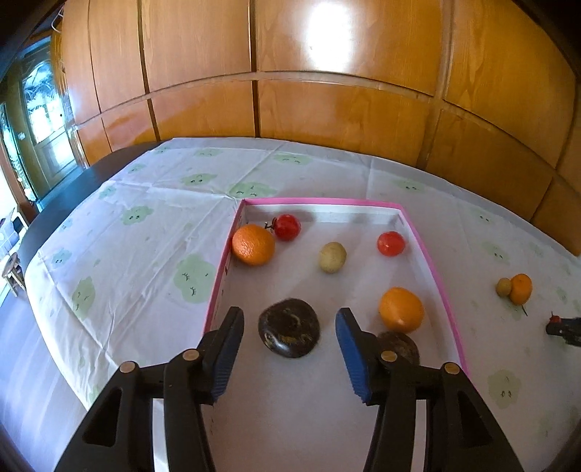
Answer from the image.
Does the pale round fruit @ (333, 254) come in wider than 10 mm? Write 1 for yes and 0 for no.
1
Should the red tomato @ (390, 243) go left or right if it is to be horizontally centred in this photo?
left
